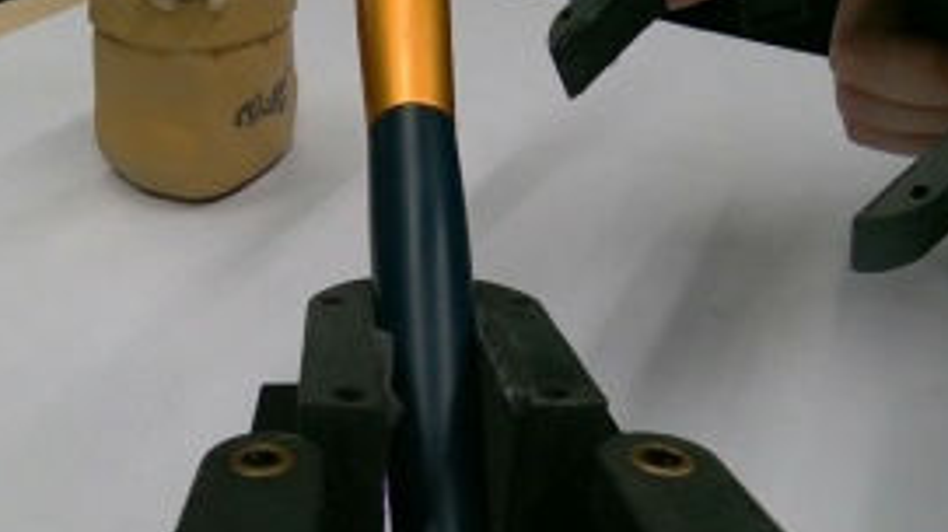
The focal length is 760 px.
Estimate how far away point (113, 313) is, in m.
0.25
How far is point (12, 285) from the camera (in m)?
0.26
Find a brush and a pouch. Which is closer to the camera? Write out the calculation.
Brush: pixel (421, 330), depth ≈ 9.2 cm
Pouch: pixel (194, 82), depth ≈ 26.7 cm
Comparison: 9.2 < 26.7
Answer: brush
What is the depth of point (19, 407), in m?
0.22
